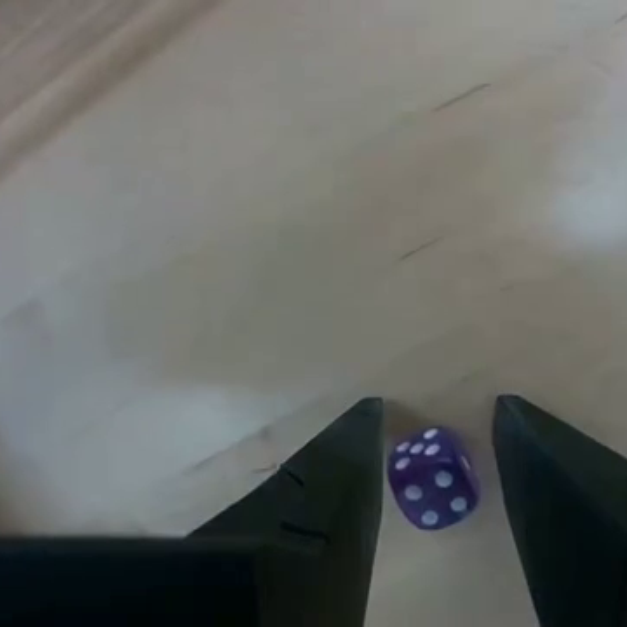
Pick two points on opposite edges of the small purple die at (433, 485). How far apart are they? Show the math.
True span ≈ 1.8 cm
Edge pixels: (415, 434), (448, 526)
Apparent span = √((448 - 415)² + (526 - 434)²) = 98 px
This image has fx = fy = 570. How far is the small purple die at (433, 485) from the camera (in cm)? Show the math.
Distance from the camera = focal length · true span / apparent span = 570 · 1.8 / 98 = 10.5 cm
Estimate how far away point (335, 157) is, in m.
0.093
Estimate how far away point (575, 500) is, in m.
0.071
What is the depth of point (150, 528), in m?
0.119
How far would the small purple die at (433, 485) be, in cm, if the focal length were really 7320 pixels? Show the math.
Distance from the camera = focal length · true span / apparent span = 7320 · 1.8 / 98 = 134.4 cm
